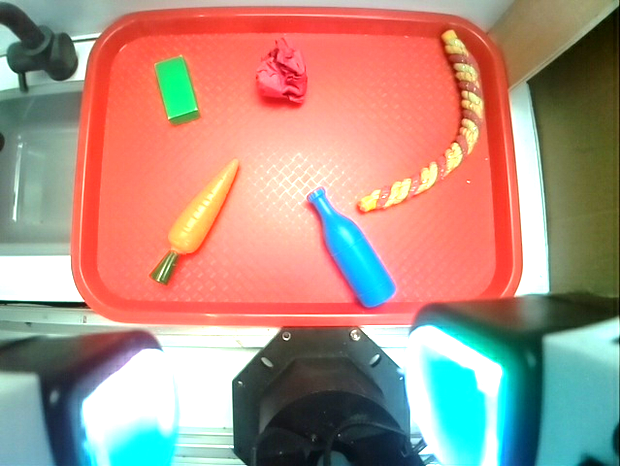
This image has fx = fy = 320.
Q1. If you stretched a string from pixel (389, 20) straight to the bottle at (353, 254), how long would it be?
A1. Around 250 millimeters.

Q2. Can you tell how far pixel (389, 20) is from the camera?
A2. Its depth is about 321 millimeters.

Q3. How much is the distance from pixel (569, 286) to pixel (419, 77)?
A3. Roughly 262 millimeters in a straight line.

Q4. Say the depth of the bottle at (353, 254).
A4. Looks like 287 millimeters.

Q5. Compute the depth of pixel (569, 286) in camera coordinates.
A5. About 298 millimeters.

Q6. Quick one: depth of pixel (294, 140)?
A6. About 324 millimeters.

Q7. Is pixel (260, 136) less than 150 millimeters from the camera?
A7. no

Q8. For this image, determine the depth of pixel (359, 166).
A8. Around 321 millimeters.

